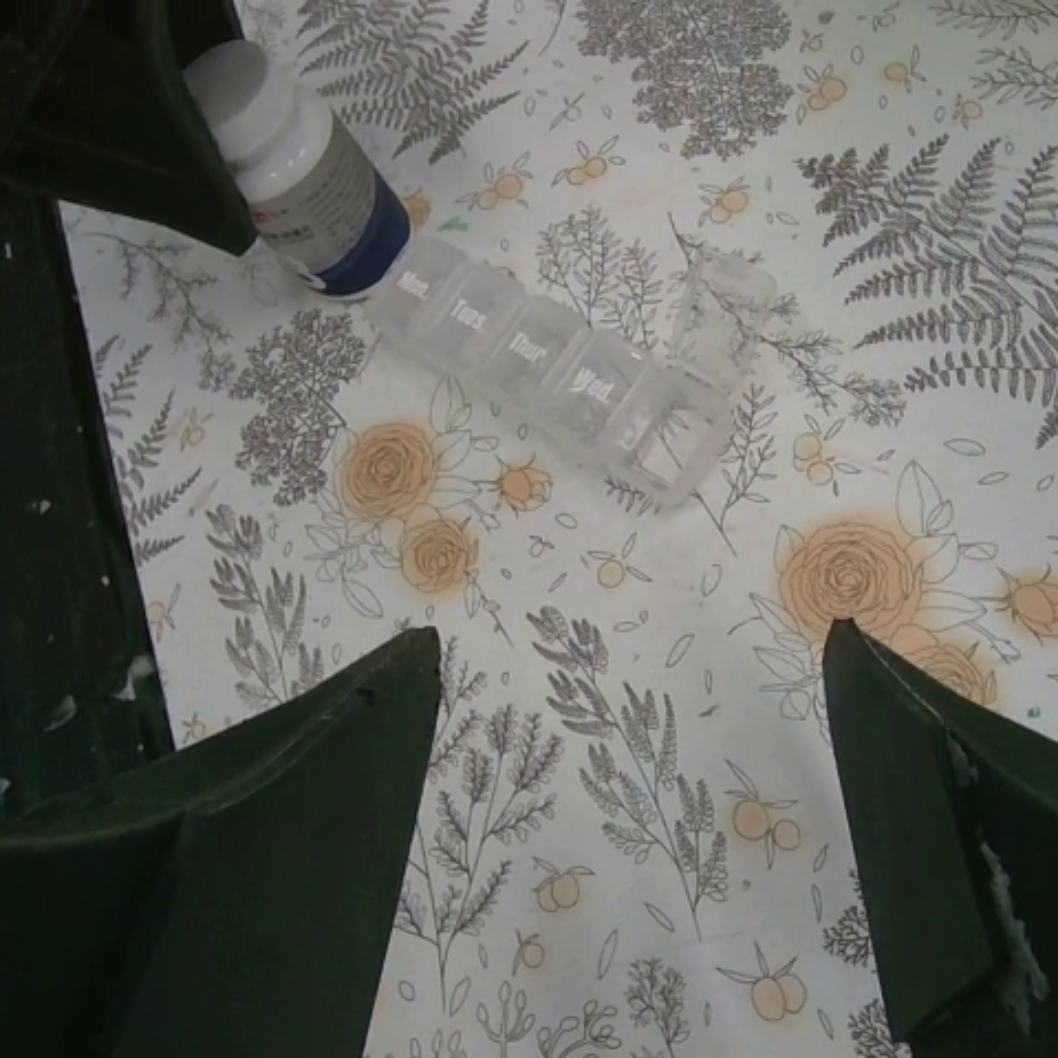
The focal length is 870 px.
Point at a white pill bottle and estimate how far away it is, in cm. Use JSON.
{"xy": [322, 208], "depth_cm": 30.2}
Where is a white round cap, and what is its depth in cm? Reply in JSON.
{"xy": [245, 98], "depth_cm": 27.5}
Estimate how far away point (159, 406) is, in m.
0.356
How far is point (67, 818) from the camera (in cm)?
7.0
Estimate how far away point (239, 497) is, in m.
0.332
